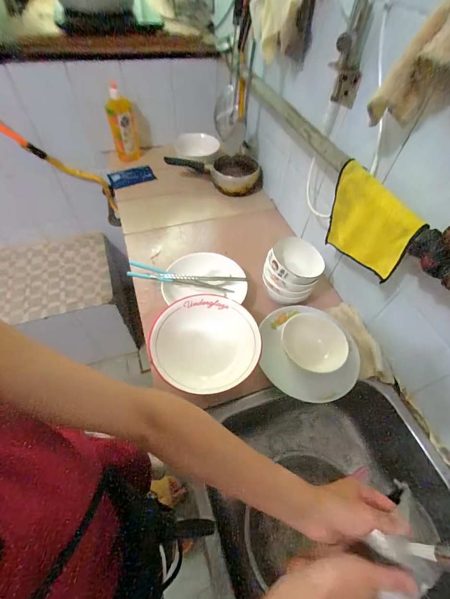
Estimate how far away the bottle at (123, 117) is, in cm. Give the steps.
Edge pixels: (112, 81), (132, 162)
Actual size ≈ 26.6 cm
Apparent size = √((132 - 112)² + (162 - 81)²) = 83 px
Focal length ≈ 270 px
Depth = focal length · actual size / apparent size = 270 · 26.6 / 83 = 86.5 cm
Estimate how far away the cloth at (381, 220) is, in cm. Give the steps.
Edge pixels: (341, 168), (425, 226)
Actual size ≈ 16.3 cm
Apparent size = √((425 - 341)² + (226 - 168)²) = 102 px
Depth = focal length · actual size / apparent size = 270 · 16.3 / 102 = 43.1 cm
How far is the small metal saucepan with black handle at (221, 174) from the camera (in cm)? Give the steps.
Edge pixels: (165, 162), (256, 160)
Actual size ≈ 29.0 cm
Apparent size = √((256 - 165)² + (162 - 160)²) = 91 px
Depth = focal length · actual size / apparent size = 270 · 29.0 / 91 = 86.0 cm
